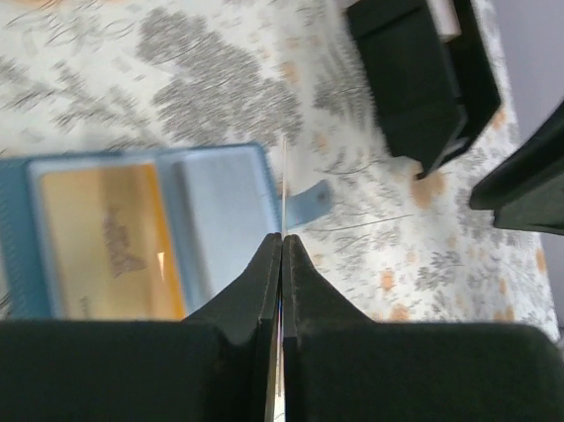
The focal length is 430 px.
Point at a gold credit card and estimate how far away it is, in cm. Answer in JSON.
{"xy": [117, 284], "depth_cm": 19.4}
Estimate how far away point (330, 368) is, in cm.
3.3
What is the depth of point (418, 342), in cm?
3.2
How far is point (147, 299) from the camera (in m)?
0.204
